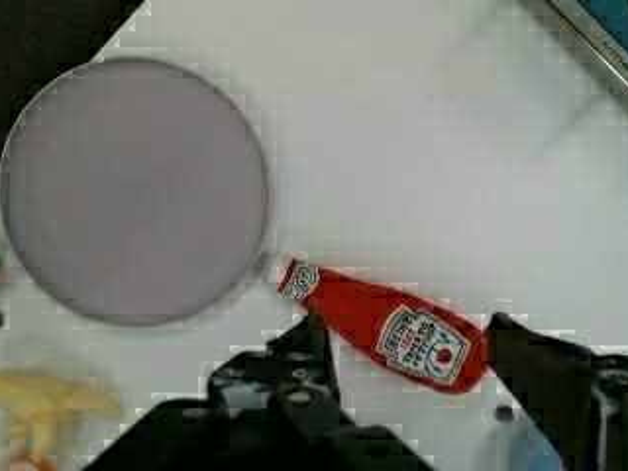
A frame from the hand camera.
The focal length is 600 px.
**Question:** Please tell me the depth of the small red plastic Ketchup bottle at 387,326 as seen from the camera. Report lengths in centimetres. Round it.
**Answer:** roughly 54 centimetres

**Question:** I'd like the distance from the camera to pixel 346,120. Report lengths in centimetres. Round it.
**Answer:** roughly 58 centimetres

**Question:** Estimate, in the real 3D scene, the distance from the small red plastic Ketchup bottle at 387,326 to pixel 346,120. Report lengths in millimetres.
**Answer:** roughly 198 millimetres

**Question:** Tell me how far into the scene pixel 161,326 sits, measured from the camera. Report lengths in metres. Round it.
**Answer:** roughly 0.57 metres

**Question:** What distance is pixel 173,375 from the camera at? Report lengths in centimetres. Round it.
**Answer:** roughly 57 centimetres

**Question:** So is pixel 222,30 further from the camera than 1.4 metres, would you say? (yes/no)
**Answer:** no

